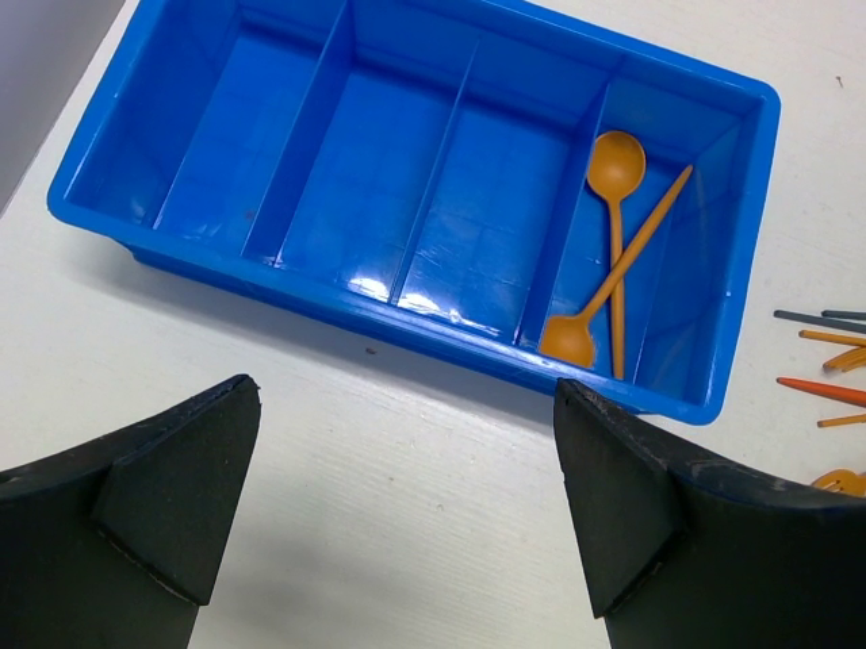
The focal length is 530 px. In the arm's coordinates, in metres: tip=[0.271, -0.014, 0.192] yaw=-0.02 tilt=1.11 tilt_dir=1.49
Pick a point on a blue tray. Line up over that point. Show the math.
Blue tray: pixel (361, 165)
Spot straight below the gripper: (382, 420)
Gap right in the picture ≈ -0.018 m
Gap up in the picture ≈ 0.167 m
Picture right, in the arm's axes = (cos(yaw), sin(yaw)) = (cos(-0.02), sin(-0.02)) = (1.000, -0.020)
Picture up, in the arm's axes = (-sin(yaw), cos(yaw)) = (0.020, 1.000)
Move = gap right · picture right + gap up · picture up = -0.018 · (1.000, -0.020) + 0.167 · (0.020, 1.000) = (-0.015, 0.167) m
New position = tip + move = (0.271, -0.014) + (-0.015, 0.167) = (0.256, 0.153) m
Distance to move = √((-0.015)² + 0.167²) = 0.168 m
Lined up to begin with (within 0.02 m)? 0.168 ≥ 0.02, so no
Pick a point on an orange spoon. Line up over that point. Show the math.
Orange spoon: pixel (566, 341)
Spot straight below the gripper: (382, 420)
Gap right in the picture ≈ 0.109 m
Gap up in the picture ≈ 0.047 m
Picture right, in the arm's axes = (cos(yaw), sin(yaw)) = (cos(-0.02), sin(-0.02)) = (1.000, -0.020)
Picture up, in the arm's axes = (-sin(yaw), cos(yaw)) = (0.020, 1.000)
Move = gap right · picture right + gap up · picture up = 0.109 · (1.000, -0.020) + 0.047 · (0.020, 1.000) = (0.110, 0.045) m
New position = tip + move = (0.271, -0.014) + (0.110, 0.045) = (0.381, 0.031) m
Distance to move = √(0.110² + 0.045²) = 0.119 m
Lined up to begin with (within 0.02 m)? 0.119 ≥ 0.02, so no
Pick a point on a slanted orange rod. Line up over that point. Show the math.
Slanted orange rod: pixel (846, 395)
Spot straight below the gripper: (382, 420)
Gap right in the picture ≈ 0.306 m
Gap up in the picture ≈ 0.018 m
Picture right, in the arm's axes = (cos(yaw), sin(yaw)) = (cos(-0.02), sin(-0.02)) = (1.000, -0.020)
Picture up, in the arm's axes = (-sin(yaw), cos(yaw)) = (0.020, 1.000)
Move = gap right · picture right + gap up · picture up = 0.306 · (1.000, -0.020) + 0.018 · (0.020, 1.000) = (0.306, 0.012) m
New position = tip + move = (0.271, -0.014) + (0.306, 0.012) = (0.577, -0.002) m
Distance to move = √(0.306² + 0.012²) = 0.306 m
Lined up to begin with (within 0.02 m)? 0.306 ≥ 0.02, so no
